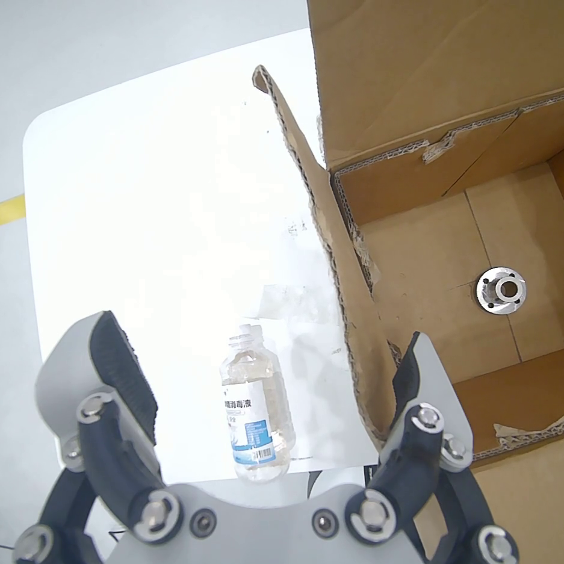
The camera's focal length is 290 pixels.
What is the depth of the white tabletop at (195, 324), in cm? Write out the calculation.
Physical size: about 58.5 cm
Opposite edges: (156, 73), (220, 479)
Apparent size = sqrt((220 - 156)^2 + (479 - 73)^2) = 411 px
Distance from the camera = focal length * physical size / apparent size = 290 * 58.5 / 411 = 41.3 cm
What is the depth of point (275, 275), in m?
0.38
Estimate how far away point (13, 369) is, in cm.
113.6
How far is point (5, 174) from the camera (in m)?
1.14
